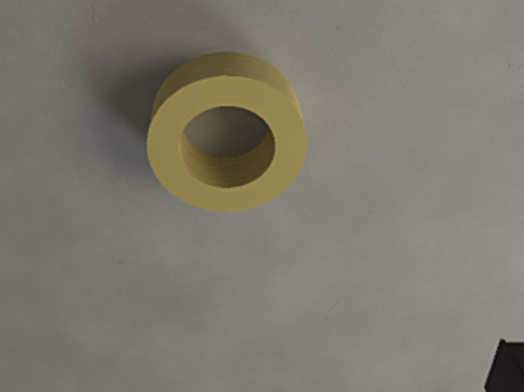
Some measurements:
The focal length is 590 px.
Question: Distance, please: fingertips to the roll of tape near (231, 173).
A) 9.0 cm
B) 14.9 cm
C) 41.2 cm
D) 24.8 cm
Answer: A)

